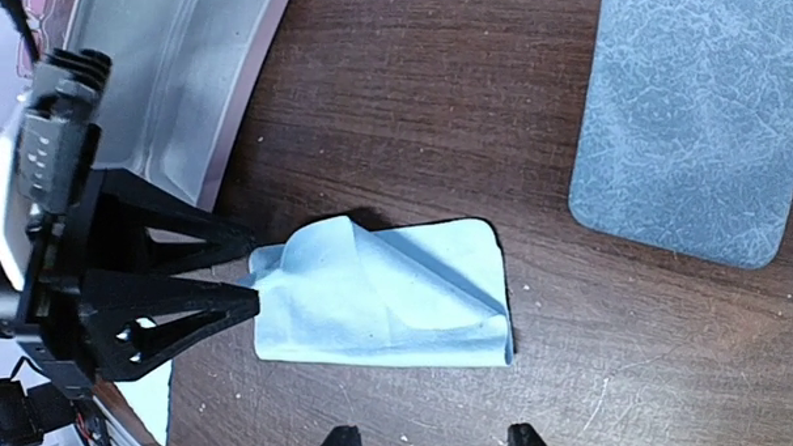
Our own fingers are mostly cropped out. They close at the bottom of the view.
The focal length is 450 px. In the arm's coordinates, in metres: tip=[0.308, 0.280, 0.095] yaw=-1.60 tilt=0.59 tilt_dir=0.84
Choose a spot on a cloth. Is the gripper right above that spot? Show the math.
Cloth: at (402, 296)
Where the gripper would land: (528, 338)
Offset right in the picture ≈ -0.053 m
Offset up in the picture ≈ 0.013 m
Picture right, in the arm's axes = (cos(yaw), sin(yaw)) = (cos(-1.60), sin(-1.60)) = (-0.029, -1.000)
Picture up, in the arm's axes = (-sin(yaw), cos(yaw)) = (1.000, -0.029)
Move = offset right × picture right + offset up × picture up = -0.053 × (-0.029, -1.000) + 0.013 × (1.000, -0.029) = (0.015, 0.053) m
New position = tip + move = (0.308, 0.280) + (0.015, 0.053) = (0.323, 0.333) m
Distance to move = √(0.015² + 0.053²) = 0.055 m
Lined up (within 0.02 m)? 0.055 ≥ 0.02, so no
